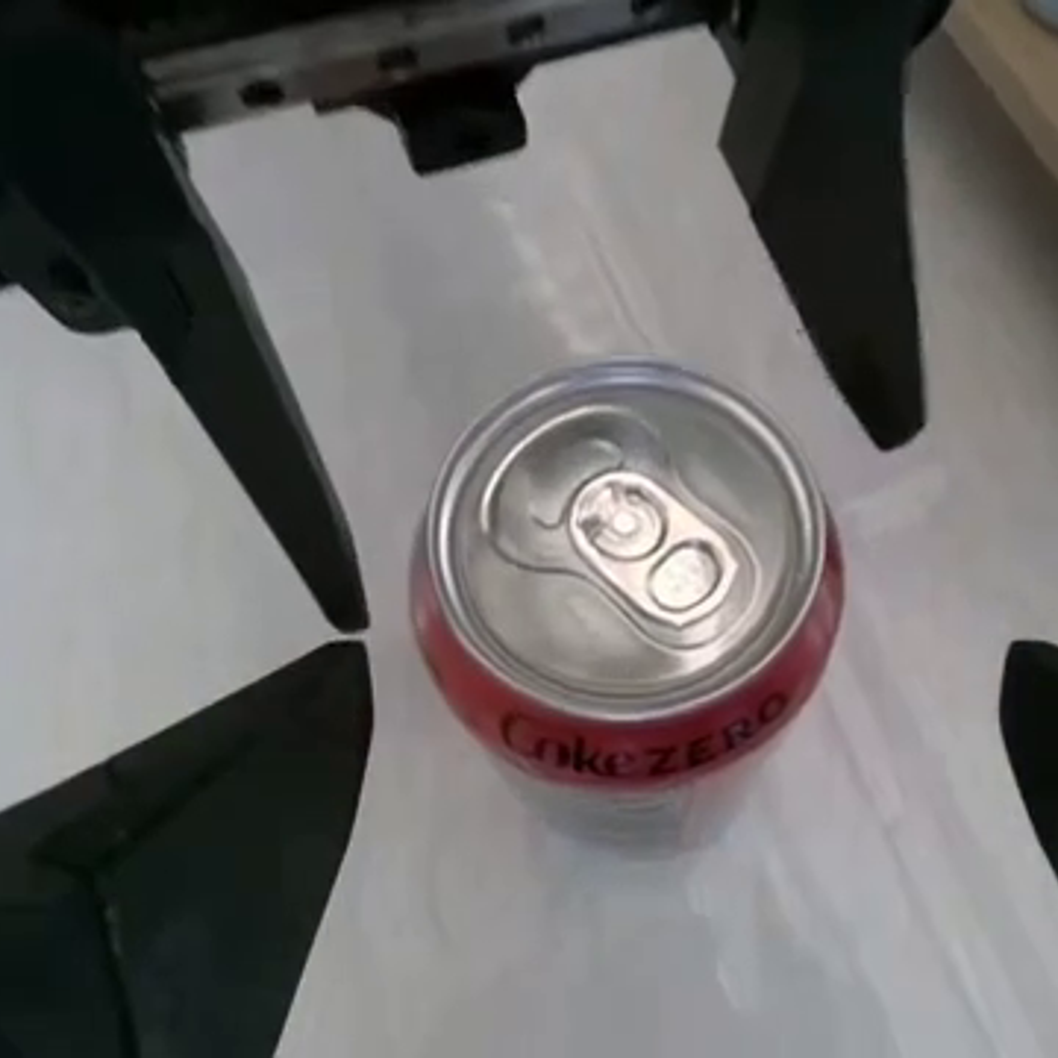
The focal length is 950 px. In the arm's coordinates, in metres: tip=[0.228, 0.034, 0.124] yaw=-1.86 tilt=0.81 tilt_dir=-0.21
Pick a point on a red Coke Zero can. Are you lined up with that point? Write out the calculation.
Red Coke Zero can: pixel (627, 601)
Going straight down, the gripper lands at: (698, 707)
Offset right in the picture ≈ -0.008 m
Offset up in the picture ≈ 0.014 m
Picture right, in the arm's axes = (cos(yaw), sin(yaw)) = (cos(-1.86), sin(-1.86)) = (-0.285, -0.958)
Picture up, in the arm's axes = (-sin(yaw), cos(yaw)) = (0.958, -0.285)
Move = offset right * picture right + offset up * picture up = -0.008 * (-0.285, -0.958) + 0.014 * (0.958, -0.285) = (0.016, 0.004) m
New position = tip + move = (0.228, 0.034) + (0.016, 0.004) = (0.244, 0.038) m
Distance to move = sqrt(0.016^2 + 0.004^2) = 0.016 m
Lined up (within 0.02 m)? 0.016 < 0.02, so yes
